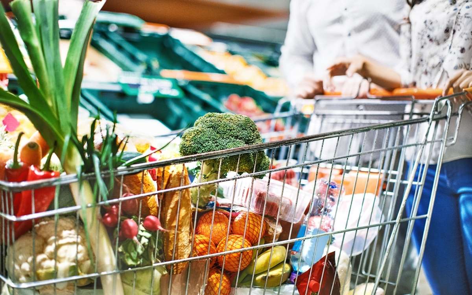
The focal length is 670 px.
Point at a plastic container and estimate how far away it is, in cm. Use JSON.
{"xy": [268, 198], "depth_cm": 140.9}
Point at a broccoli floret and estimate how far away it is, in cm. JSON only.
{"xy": [220, 140], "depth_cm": 134.6}
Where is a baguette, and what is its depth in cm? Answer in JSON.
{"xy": [176, 219], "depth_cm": 126.3}
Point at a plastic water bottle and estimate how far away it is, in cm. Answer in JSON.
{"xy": [314, 227], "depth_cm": 154.0}
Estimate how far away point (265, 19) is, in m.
2.296
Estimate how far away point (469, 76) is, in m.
1.699
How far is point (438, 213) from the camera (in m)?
1.786
